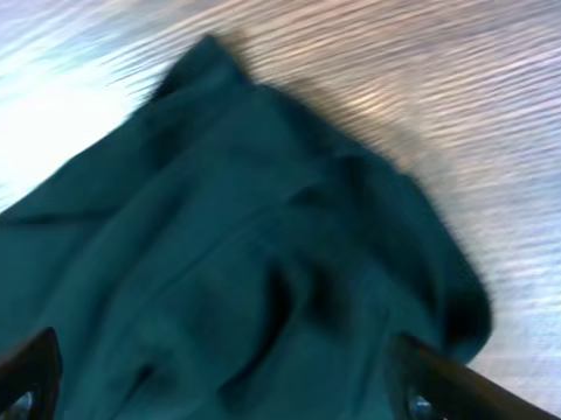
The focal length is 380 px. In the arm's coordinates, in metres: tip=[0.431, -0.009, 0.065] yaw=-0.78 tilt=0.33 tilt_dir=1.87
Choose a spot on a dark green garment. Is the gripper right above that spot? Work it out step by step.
Dark green garment: at (226, 252)
Spot straight below the gripper: (274, 255)
Gap right in the picture ≈ -0.021 m
Gap up in the picture ≈ -0.002 m
Picture right, in the arm's axes = (cos(yaw), sin(yaw)) = (cos(-0.78), sin(-0.78)) = (0.711, -0.703)
Picture up, in the arm's axes = (-sin(yaw), cos(yaw)) = (0.703, 0.711)
Move = gap right × picture right + gap up × picture up = -0.021 × (0.711, -0.703) + (-0.002) × (0.703, 0.711) = (-0.016, 0.013) m
Target = tip + move = (0.431, -0.009) + (-0.016, 0.013) = (0.415, 0.004) m
Distance to move = √((-0.016)² + 0.013²) = 0.021 m
Lined up (within 0.02 m)? 0.021 ≥ 0.02, so no
